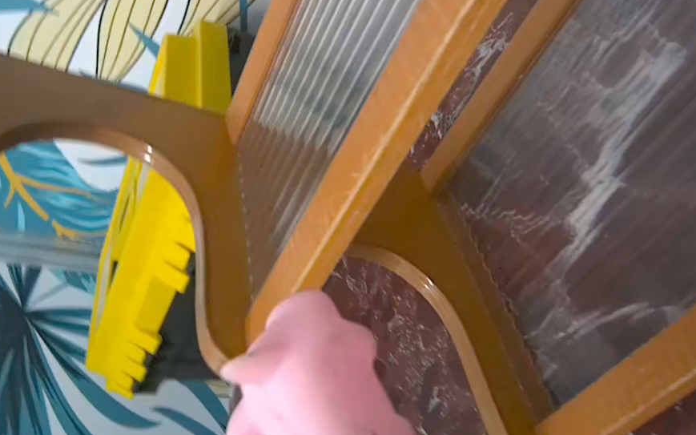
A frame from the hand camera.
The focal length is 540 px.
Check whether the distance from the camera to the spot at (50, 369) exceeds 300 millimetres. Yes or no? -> yes
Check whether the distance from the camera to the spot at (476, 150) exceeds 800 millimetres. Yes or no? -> no
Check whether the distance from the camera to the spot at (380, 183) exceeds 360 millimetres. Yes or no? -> no
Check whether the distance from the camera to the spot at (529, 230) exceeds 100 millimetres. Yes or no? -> yes
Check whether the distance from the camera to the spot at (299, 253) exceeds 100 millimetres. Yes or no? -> yes
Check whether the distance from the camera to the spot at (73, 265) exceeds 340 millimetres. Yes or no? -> yes
